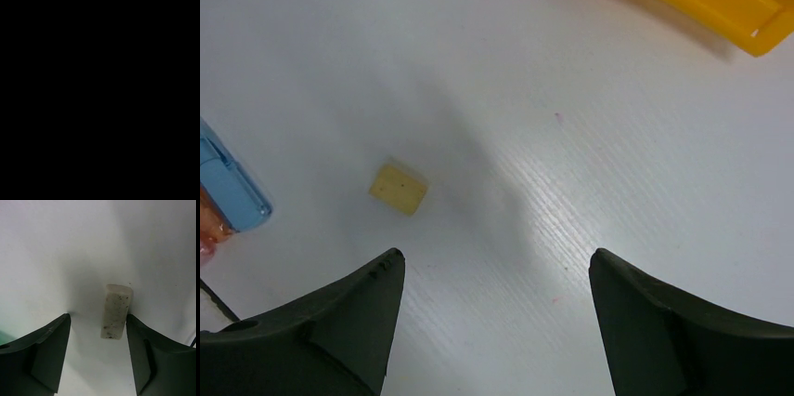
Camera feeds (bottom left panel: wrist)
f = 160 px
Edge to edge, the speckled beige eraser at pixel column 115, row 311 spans 0.8 inches.
